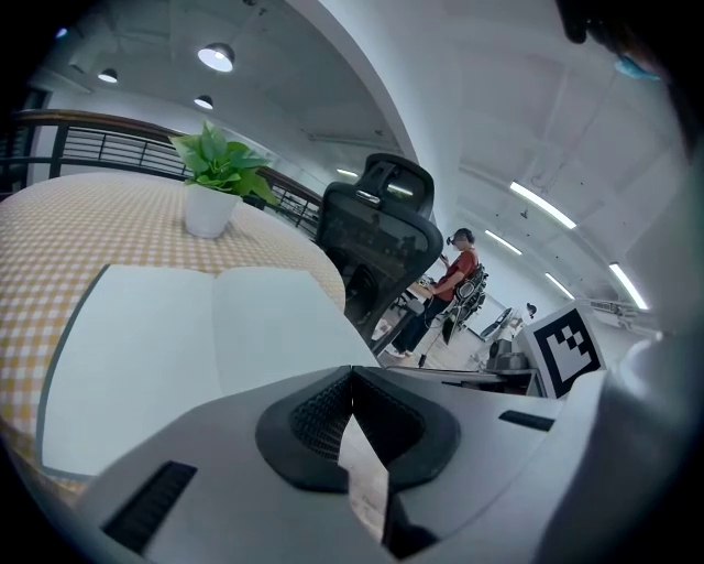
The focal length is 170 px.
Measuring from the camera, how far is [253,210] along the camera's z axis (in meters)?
0.637

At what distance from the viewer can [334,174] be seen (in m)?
4.769

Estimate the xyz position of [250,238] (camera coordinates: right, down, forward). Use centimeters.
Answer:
(-25.2, -11.3, 37.4)

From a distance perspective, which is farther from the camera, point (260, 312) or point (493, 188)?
point (493, 188)

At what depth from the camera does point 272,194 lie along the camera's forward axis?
285 millimetres

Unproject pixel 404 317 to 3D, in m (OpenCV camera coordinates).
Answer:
(0.267, 0.172, 0.794)

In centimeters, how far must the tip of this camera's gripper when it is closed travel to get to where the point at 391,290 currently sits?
46.1

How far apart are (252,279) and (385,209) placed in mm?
408

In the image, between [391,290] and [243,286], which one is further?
[391,290]

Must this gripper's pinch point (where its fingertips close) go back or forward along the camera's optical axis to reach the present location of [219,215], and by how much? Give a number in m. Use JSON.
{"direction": "forward", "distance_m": 0.141}

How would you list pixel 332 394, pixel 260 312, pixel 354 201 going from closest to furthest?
pixel 332 394, pixel 260 312, pixel 354 201

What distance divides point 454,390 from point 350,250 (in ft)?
1.955

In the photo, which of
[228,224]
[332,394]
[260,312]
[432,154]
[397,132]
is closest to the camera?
[332,394]

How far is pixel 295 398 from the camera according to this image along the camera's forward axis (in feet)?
0.207

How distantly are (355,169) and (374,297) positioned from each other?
17.413 ft

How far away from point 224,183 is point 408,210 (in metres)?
0.443

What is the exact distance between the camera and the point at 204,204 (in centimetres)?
21.6

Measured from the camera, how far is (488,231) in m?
4.010

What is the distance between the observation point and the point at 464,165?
2785 millimetres

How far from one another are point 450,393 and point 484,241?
5937 millimetres

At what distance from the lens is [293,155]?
14.453 ft

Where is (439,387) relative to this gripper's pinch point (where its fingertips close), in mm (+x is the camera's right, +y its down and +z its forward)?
(35, -3, -43)

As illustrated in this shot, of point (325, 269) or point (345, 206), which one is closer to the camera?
point (325, 269)

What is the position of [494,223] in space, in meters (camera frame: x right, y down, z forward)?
(4.275, -1.792, 3.870)

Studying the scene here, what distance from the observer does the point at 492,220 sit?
387.2 centimetres

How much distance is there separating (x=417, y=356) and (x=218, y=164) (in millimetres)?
2389

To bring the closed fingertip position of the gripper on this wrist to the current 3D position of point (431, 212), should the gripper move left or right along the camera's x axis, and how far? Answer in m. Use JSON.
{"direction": "right", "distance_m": 0.253}
